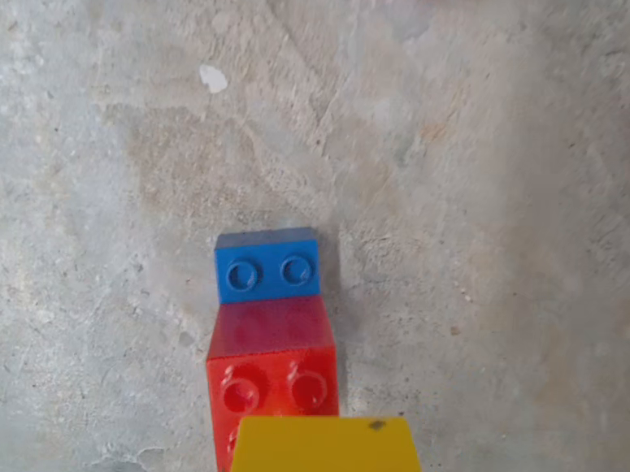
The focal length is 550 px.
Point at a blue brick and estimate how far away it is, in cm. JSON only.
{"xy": [266, 262], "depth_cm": 16.7}
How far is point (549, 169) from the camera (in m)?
0.194
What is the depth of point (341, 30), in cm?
17.7
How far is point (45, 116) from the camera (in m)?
0.172
